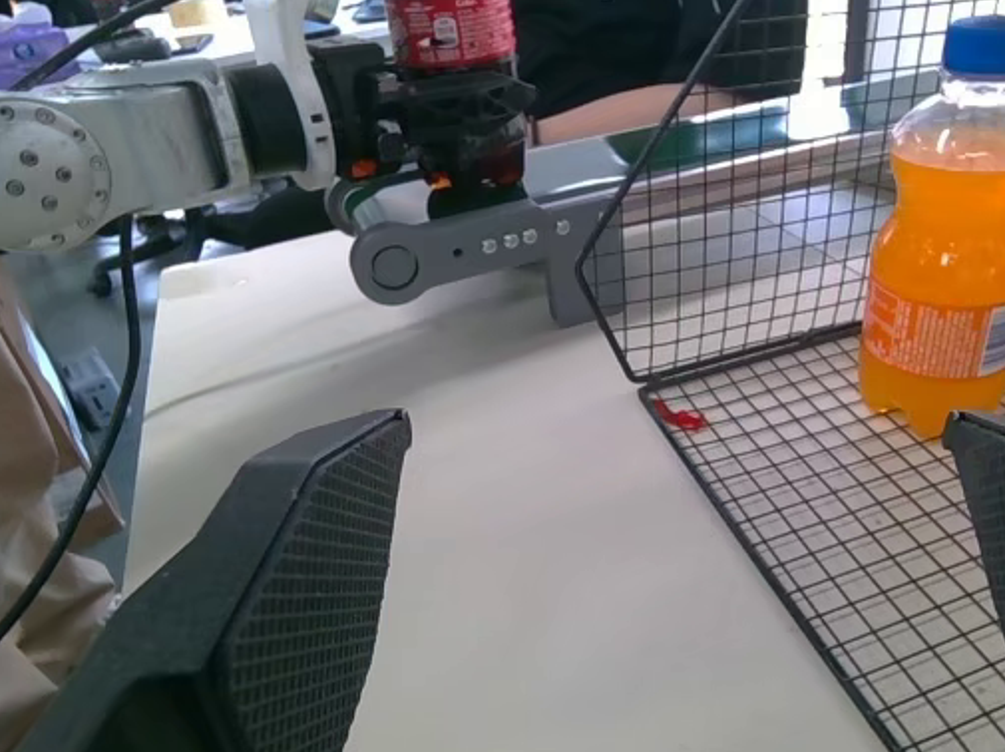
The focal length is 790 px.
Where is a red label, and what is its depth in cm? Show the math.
Location: (448, 30)
Edges: (393, 36), (512, 20)
Size in the image = √((512 − 393)² + (36 − 20)²) = 120 px
Real size ≈ 5.7 cm
Depth = focal length × real size ÷ size in the image = 790 × 5.7 ÷ 120 = 37.5 cm
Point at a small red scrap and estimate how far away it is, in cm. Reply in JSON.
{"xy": [683, 418], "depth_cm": 35.9}
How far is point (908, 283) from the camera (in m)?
0.30
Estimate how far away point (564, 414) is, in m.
0.38
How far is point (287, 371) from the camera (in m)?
0.44
